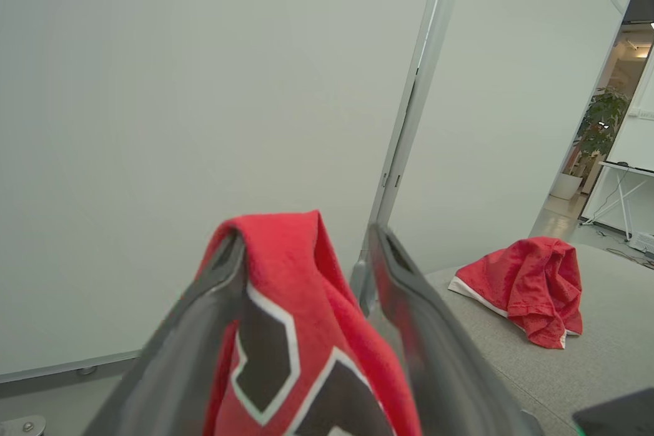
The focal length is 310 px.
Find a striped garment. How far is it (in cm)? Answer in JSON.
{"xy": [526, 287], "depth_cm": 46.9}
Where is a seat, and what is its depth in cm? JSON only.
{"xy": [620, 349], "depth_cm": 45.8}
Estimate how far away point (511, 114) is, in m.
0.97
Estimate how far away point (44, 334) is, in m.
0.54
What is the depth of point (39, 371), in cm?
55.4
